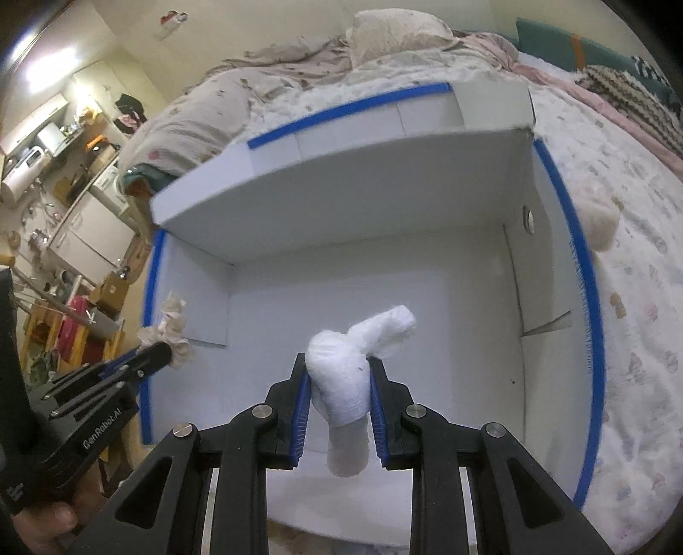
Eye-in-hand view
Tell me if the point at x=186, y=217 is nearer to the camera than 10 cm.
Answer:
no
Could you estimate how far the point at x=234, y=439 is from the camera? Give it in centimeters. Tell me briefly.
Answer:
Somewhere near 6.0 cm.
Which is more close to camera, the point at x=412, y=440 or the point at x=219, y=321? Tell me briefly.
Answer:
The point at x=412, y=440 is in front.
Check whether the point at x=309, y=318 lies at a greater depth than the point at x=444, y=416.
Answer:
yes
What's the distance from my viewpoint to the point at x=200, y=137? Give it in centimeters. Tell me briefly.
Answer:
48.9 cm from the camera.
Estimate the real-world distance between the point at x=234, y=439 and the point at x=412, y=440. Give it in centimeters. Tell me briefly.
Answer:
They're about 5.0 cm apart.
Please estimate how far the point at x=219, y=321 lies from the point at x=186, y=217. Give it in centimeters. Tell me briefly.
Answer:
Roughly 13.5 cm.
